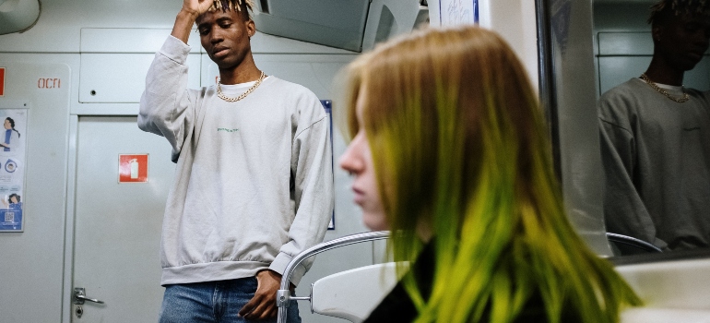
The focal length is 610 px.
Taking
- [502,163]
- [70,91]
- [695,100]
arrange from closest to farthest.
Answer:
[502,163] → [695,100] → [70,91]

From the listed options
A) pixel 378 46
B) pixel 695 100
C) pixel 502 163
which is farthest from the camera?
pixel 695 100

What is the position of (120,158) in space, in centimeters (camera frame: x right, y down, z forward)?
(-130, -2, 339)

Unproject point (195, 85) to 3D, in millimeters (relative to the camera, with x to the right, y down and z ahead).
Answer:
(-889, -425, 3416)

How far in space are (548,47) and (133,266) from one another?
8.90 feet

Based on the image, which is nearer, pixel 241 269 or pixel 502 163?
pixel 502 163

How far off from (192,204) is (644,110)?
1105 millimetres

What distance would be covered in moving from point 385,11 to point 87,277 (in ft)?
6.87

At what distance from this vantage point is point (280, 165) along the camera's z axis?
5.44ft

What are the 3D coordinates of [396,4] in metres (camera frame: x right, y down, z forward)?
(0.17, -0.64, 2.48)

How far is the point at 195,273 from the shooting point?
151 centimetres

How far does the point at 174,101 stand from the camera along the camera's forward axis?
1619 millimetres

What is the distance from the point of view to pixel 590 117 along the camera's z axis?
3.82 ft

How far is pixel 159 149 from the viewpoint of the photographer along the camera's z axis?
3.40 meters

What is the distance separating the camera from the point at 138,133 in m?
3.42

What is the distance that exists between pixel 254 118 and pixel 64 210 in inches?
82.7

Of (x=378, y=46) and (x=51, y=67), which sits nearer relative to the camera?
(x=378, y=46)

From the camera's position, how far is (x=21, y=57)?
338 centimetres

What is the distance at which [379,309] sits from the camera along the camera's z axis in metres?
0.61

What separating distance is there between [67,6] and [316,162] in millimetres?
2472

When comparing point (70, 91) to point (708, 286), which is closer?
point (708, 286)

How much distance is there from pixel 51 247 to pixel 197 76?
121 cm

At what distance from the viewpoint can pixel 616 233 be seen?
1.08 m
